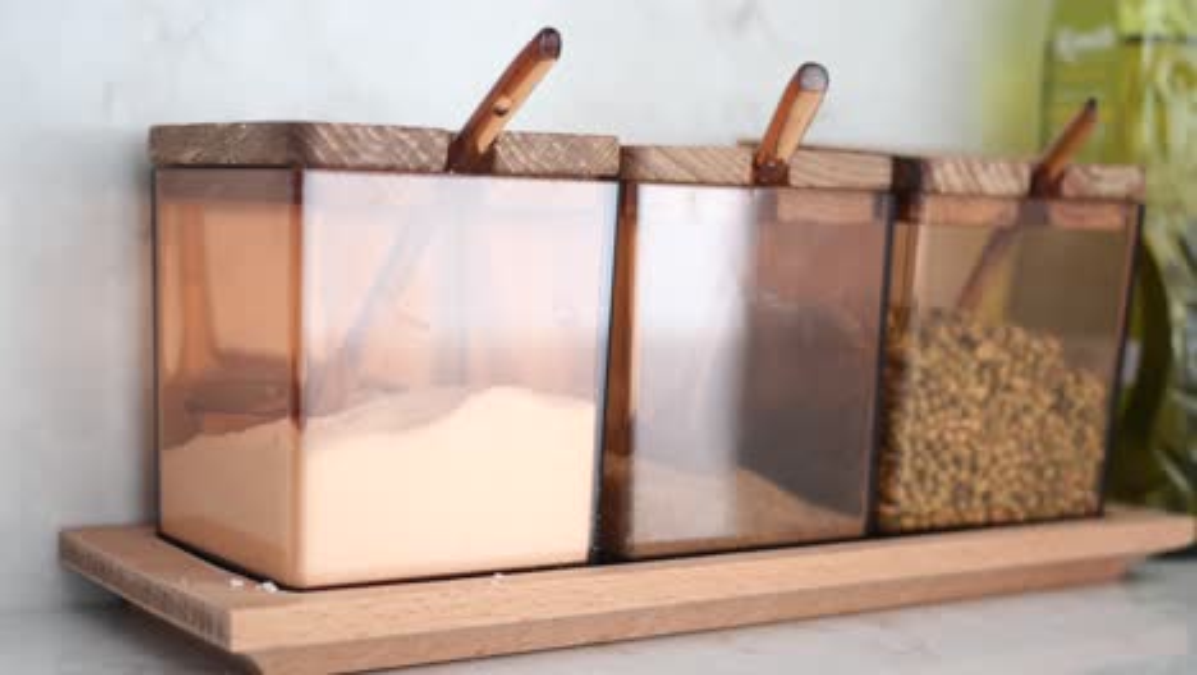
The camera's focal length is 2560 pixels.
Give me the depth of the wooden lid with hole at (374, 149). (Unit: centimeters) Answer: Roughly 63.0 cm
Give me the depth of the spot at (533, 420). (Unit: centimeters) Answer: Roughly 66.6 cm
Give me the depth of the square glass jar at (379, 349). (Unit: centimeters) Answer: Roughly 63.9 cm
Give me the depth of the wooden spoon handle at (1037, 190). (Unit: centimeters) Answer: Roughly 77.3 cm
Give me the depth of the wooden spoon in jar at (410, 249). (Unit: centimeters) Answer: Roughly 64.1 cm
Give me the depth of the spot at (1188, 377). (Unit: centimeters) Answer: Roughly 84.5 cm
